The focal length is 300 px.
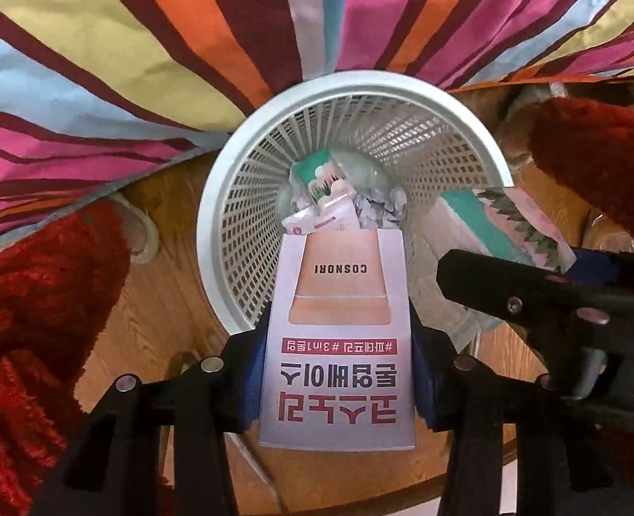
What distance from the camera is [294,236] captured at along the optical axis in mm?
110

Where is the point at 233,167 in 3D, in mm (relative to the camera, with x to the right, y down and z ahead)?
(-56, -59, 186)

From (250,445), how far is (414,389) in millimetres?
641

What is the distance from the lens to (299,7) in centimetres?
7.9

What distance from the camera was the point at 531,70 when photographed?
0.18 m

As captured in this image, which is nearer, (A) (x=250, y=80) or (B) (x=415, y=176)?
(A) (x=250, y=80)

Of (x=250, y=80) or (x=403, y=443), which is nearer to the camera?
(x=403, y=443)

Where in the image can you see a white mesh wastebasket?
[464,134]

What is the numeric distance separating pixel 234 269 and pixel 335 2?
0.20 metres

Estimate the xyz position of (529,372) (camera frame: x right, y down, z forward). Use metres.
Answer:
(0.515, 0.296, 0.560)

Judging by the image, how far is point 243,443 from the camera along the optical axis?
1.746 feet

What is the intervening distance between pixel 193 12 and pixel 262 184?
8.33 inches

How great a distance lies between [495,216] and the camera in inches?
3.75

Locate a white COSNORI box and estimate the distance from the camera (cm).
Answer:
(335, 359), 8.6 cm

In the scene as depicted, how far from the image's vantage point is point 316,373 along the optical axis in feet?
0.28

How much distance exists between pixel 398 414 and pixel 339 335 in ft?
0.10

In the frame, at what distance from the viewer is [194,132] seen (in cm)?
19.0

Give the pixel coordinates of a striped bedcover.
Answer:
(95, 43)

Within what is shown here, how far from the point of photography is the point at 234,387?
7.3cm

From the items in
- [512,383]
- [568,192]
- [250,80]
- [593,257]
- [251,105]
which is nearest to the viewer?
[512,383]
